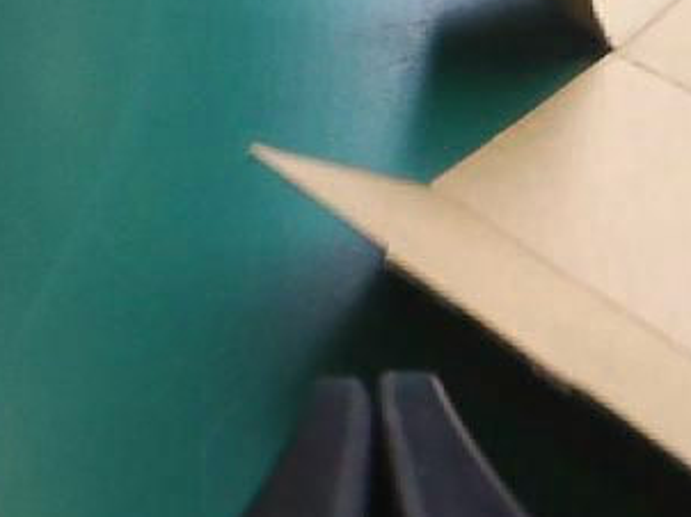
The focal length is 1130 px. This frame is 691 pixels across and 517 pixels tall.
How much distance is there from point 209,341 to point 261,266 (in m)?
0.034

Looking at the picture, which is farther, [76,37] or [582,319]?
[76,37]

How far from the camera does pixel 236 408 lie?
1.077ft

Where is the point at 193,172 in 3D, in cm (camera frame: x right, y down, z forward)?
(-5.4, -3.0, 39.9)

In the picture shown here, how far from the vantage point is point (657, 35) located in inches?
16.38

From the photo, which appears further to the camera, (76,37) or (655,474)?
(76,37)

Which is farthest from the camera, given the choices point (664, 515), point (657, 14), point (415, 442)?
point (657, 14)

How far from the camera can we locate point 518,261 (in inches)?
13.79

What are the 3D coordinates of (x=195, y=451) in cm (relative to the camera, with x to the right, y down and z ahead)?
(-4.1, 5.3, 31.8)

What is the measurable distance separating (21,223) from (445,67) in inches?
6.67

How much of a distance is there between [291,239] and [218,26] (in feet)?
0.426

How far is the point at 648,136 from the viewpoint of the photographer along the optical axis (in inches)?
15.39

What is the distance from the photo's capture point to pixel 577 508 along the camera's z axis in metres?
0.303

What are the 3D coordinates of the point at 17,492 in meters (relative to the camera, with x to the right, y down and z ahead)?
(-0.087, 0.062, 0.311)

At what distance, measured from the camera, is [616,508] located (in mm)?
303

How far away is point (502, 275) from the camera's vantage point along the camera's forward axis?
328mm

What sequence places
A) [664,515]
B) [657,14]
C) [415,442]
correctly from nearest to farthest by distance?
1. [415,442]
2. [664,515]
3. [657,14]

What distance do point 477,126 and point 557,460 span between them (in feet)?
0.467

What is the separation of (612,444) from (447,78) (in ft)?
0.561

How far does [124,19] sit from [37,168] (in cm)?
9.4

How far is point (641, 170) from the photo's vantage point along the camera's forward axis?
38.2 centimetres

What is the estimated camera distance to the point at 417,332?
0.345 m

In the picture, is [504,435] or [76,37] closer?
[504,435]
